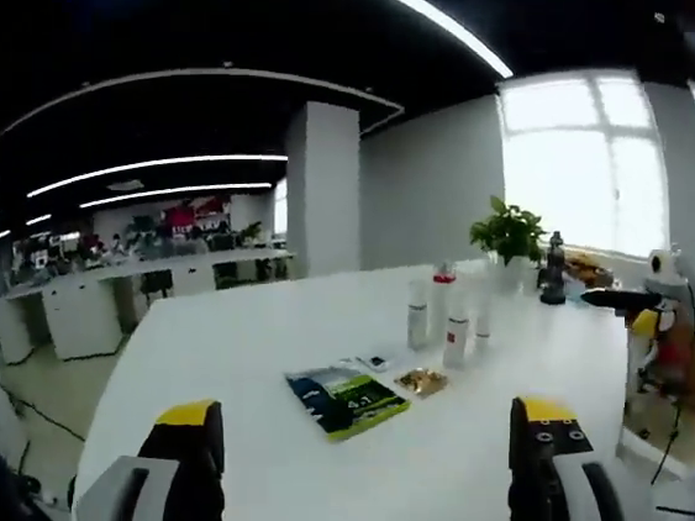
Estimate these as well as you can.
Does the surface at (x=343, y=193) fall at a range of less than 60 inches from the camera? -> nope
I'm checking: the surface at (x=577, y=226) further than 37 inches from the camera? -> yep
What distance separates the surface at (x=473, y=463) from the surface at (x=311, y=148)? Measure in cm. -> 292.2
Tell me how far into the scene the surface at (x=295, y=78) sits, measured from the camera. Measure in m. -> 2.240
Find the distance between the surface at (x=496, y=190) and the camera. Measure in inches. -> 85.1
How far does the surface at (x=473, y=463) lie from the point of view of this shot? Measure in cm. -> 18.5
